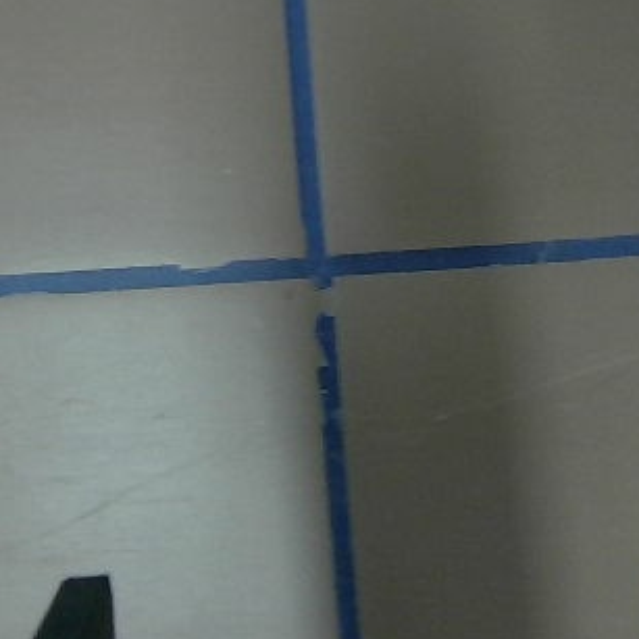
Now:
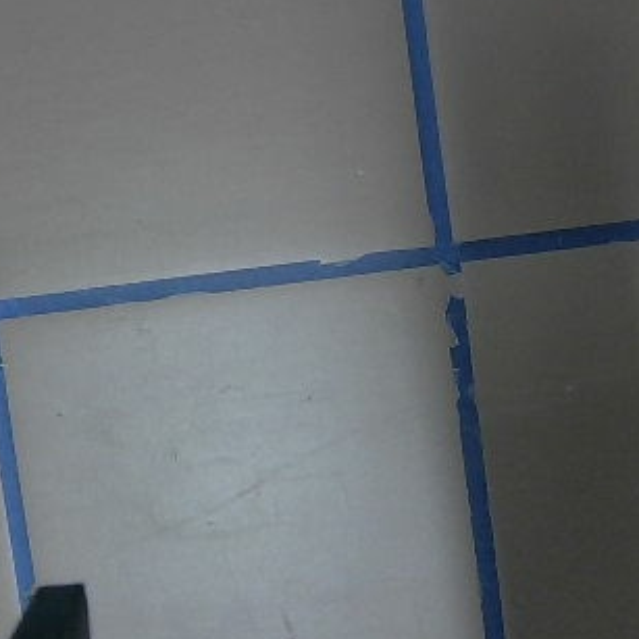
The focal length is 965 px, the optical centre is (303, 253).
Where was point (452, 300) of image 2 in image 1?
[322, 317]
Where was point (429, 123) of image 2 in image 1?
[308, 123]
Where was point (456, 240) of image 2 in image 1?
[329, 252]
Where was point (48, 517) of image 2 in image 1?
out of view
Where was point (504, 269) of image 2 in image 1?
[379, 286]
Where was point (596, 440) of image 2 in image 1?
[463, 471]
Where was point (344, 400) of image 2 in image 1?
[198, 419]
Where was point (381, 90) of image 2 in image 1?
[257, 83]
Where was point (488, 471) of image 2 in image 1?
[348, 499]
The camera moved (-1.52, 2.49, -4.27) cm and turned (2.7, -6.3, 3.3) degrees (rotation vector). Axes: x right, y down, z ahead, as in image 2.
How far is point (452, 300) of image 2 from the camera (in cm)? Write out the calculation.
Match in image 1: (322, 317)
Lens distortion: small
Corrected for the turn = (322, 317) rotated by (-2.7, 6.3, -3.3) degrees = (434, 359)
Parallax in y = 359 − 300 = 59 px
Pixels from centre = 359 − 253 = 106 px
Depth = (focal length × move down − pixels from centre × move ahead) / parallax = (965 × 2.49 − 106 × (-4.27)) / 59 = (2402.85 − (-452.62)) / 59 = 2855.47 / 59 = 48.4 cm
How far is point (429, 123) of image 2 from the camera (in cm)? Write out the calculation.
Match in image 1: (308, 123)
Lens distortion: small
Corrected for the turn = (308, 123) rotated by (-2.7, 6.3, -3.3) degrees = (408, 165)
Parallax in y = 165 − 123 = 42 px
Pixels from centre = 165 − 253 = -88 px
Depth = (focal length × move down − pixels from centre × move ahead) / parallax = (965 × 2.49 − (-88) × (-4.27)) / 42 = (2402.85 − 375.76) / 42 = 2027.09 / 42 = 48.3 cm
